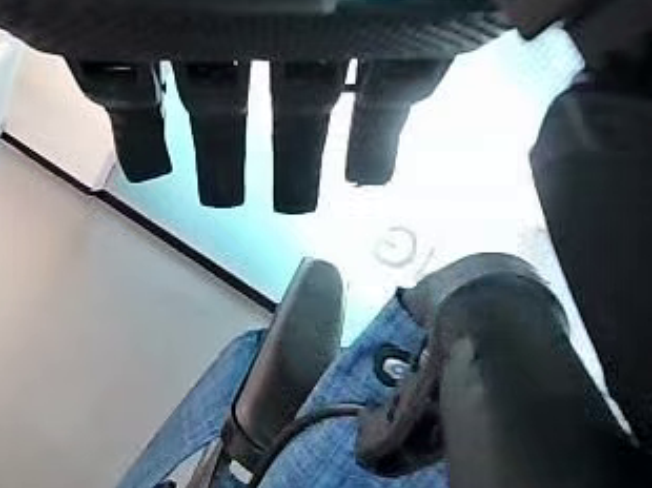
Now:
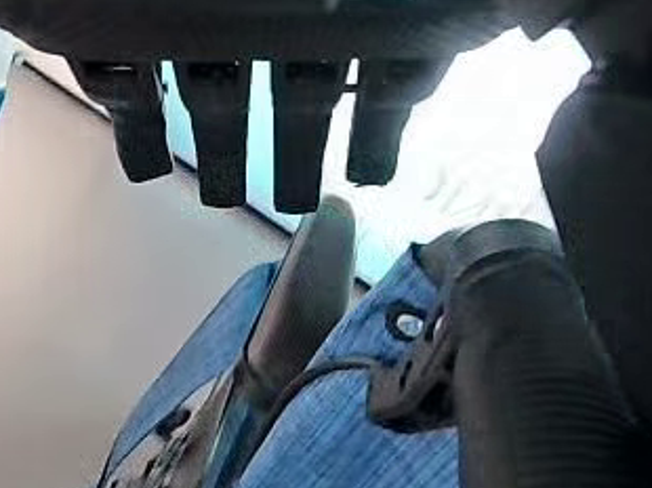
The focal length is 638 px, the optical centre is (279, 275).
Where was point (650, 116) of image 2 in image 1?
on the gripper
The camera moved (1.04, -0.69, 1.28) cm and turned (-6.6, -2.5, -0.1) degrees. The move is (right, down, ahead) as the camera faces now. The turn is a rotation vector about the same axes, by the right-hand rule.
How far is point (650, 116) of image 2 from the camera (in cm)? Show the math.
In image 1: it moves with the camera, so can't triangulate
Depth ≈ 6.4 cm
